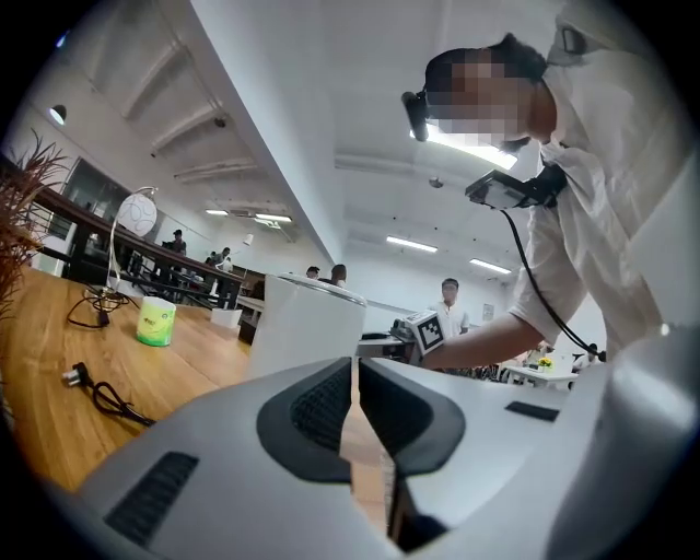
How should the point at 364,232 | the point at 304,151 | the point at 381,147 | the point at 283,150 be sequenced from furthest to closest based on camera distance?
the point at 364,232, the point at 381,147, the point at 304,151, the point at 283,150

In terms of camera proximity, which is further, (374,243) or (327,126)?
(374,243)

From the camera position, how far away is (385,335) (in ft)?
1.151

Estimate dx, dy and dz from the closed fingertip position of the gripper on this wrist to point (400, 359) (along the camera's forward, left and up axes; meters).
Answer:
(0.191, -0.086, -0.104)

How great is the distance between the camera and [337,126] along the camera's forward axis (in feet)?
6.837

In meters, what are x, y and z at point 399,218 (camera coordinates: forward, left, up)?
(3.957, -1.184, 1.553)

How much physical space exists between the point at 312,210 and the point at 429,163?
2139 millimetres

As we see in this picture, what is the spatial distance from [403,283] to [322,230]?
2.946 metres

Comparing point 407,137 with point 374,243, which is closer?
point 407,137

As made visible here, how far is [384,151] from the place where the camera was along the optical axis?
2.378m

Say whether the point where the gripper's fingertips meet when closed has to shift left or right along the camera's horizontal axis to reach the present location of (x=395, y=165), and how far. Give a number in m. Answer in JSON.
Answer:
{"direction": "right", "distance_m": 0.731}

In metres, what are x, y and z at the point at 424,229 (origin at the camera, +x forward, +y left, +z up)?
(4.078, -1.905, 1.336)

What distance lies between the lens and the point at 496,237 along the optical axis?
3.351m

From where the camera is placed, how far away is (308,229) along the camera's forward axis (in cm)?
282.4

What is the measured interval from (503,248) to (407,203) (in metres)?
3.042

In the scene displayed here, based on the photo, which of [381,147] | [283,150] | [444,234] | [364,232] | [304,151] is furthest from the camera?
[364,232]

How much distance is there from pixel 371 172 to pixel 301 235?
3.677m

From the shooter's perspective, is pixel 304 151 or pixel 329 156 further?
pixel 329 156

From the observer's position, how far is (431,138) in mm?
1342

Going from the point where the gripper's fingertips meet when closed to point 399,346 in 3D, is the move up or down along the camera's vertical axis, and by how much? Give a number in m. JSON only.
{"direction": "down", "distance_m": 0.076}

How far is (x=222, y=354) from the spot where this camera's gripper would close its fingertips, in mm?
533

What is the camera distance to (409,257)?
5012 millimetres

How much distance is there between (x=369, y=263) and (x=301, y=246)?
2440mm

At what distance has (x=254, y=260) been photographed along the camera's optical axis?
5507 millimetres

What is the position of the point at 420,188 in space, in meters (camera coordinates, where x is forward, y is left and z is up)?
(2.891, -1.332, 1.794)

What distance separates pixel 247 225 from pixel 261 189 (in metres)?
2.340

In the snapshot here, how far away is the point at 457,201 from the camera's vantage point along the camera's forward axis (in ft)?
9.347
